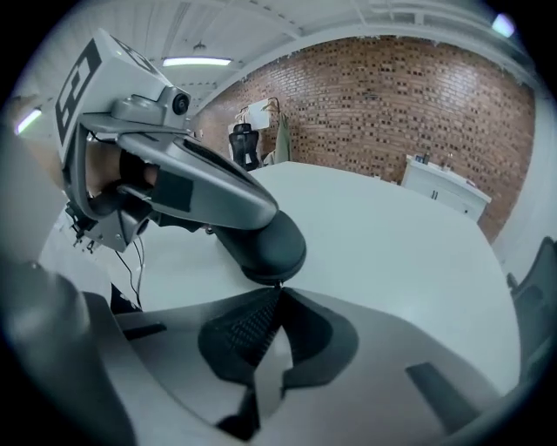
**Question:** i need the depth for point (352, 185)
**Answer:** about 338 millimeters

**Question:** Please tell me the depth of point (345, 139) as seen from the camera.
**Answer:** about 1580 millimeters

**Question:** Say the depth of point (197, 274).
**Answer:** about 146 millimeters

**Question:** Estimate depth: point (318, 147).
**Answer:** about 1900 millimeters

